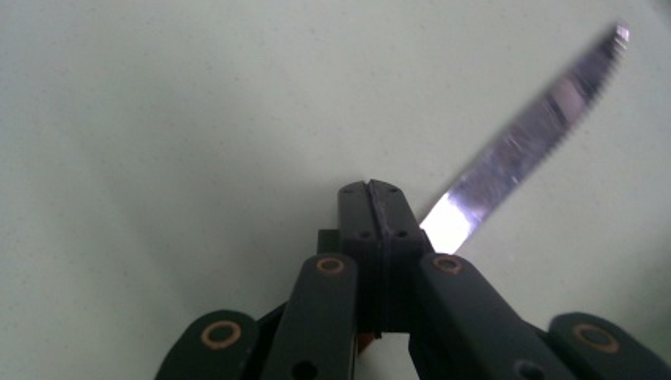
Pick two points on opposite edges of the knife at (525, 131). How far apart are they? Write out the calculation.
Actual size ≈ 1.6 cm
Endpoints: (512, 118), (548, 154)
Apparent size = sqrt((548 - 512)^2 + (154 - 118)^2) = 51 px
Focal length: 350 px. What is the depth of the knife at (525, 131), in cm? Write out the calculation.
Distance from the camera = focal length * actual size / apparent size = 350 * 1.6 / 51 = 11.0 cm
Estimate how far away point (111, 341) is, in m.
0.11
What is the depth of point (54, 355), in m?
0.11
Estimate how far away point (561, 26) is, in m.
0.11
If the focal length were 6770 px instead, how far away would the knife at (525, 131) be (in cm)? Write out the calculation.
Distance from the camera = focal length * actual size / apparent size = 6770 * 1.6 / 51 = 212.4 cm
